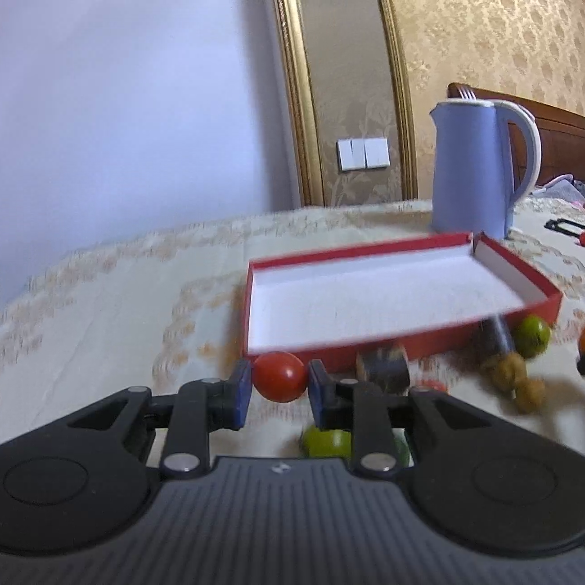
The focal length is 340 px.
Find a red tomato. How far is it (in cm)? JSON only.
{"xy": [278, 372], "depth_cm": 14.0}
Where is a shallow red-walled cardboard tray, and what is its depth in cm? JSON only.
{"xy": [425, 293], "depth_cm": 35.2}
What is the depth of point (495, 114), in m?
0.397
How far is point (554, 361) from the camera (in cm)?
21.8
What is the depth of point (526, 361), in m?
0.229
